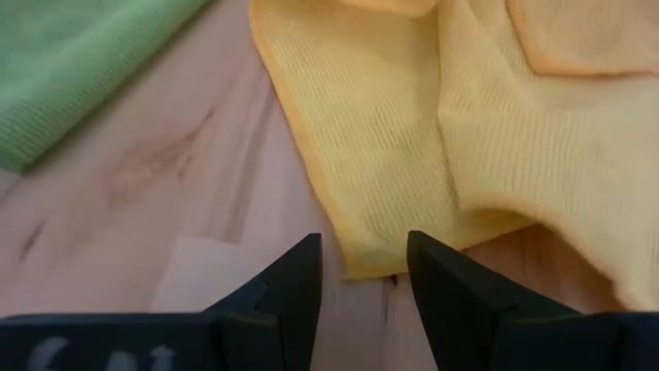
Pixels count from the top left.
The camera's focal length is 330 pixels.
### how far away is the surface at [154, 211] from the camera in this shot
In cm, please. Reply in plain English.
In camera coordinates, the surface at [154, 211] has a depth of 11.2 cm.

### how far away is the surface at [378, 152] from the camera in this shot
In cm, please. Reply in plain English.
In camera coordinates, the surface at [378, 152] has a depth of 12.6 cm.

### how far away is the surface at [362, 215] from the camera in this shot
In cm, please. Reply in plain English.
In camera coordinates, the surface at [362, 215] has a depth of 11.4 cm.

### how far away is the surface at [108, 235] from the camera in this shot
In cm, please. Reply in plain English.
In camera coordinates, the surface at [108, 235] has a depth of 10.7 cm.

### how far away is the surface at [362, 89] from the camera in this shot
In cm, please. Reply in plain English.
In camera coordinates, the surface at [362, 89] has a depth of 14.0 cm.

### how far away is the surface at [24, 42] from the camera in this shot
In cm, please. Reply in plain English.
In camera coordinates, the surface at [24, 42] has a depth of 12.5 cm.

